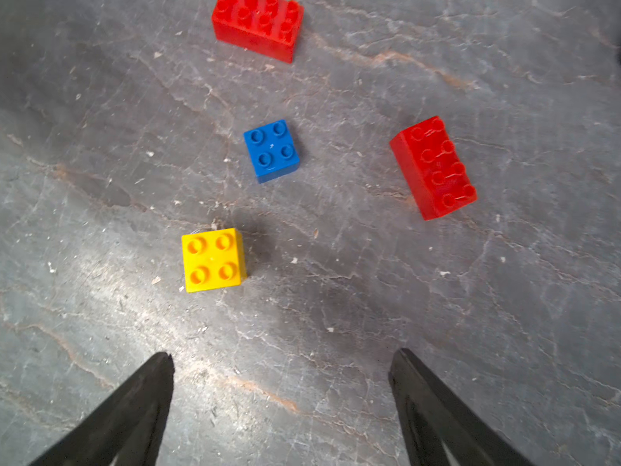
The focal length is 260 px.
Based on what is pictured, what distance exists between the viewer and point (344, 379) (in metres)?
0.194

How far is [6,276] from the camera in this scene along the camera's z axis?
16.2 cm

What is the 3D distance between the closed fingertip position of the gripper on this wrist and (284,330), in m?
0.096

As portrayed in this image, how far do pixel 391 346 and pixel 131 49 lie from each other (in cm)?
29.2

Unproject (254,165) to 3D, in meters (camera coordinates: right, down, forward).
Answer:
(-0.039, -0.044, 0.176)

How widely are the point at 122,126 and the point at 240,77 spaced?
97 mm

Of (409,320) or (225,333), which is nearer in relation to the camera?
(225,333)

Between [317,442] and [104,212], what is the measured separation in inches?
8.52

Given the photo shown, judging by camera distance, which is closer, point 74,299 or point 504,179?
point 74,299

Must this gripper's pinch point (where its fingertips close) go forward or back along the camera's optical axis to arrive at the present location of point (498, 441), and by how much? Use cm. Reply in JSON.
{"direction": "back", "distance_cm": 2.7}

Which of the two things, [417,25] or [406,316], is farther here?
[417,25]

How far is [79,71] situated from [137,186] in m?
0.098

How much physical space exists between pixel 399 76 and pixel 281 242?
160 mm

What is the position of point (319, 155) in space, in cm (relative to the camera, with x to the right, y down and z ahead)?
(0.6, -5.7, 20.5)

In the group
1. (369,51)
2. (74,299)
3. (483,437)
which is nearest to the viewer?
(483,437)

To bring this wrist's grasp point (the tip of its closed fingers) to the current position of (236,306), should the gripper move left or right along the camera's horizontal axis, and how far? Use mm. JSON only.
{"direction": "left", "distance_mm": 44}

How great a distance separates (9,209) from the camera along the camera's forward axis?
0.542 ft

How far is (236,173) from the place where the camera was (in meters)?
0.193

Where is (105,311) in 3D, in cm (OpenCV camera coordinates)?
(-14.6, 5.2, 17.1)

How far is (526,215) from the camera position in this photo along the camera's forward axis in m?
0.227

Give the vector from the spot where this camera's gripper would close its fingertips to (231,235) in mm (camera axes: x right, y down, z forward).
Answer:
(-38, -47, 57)

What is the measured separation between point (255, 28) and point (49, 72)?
0.163 m

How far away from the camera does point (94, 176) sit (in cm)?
17.6

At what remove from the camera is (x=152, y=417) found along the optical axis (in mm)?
78

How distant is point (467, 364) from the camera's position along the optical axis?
21.0 centimetres

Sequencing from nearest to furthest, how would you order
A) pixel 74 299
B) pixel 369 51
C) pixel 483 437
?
pixel 483 437, pixel 74 299, pixel 369 51

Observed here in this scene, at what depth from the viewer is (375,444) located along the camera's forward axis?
0.638 ft
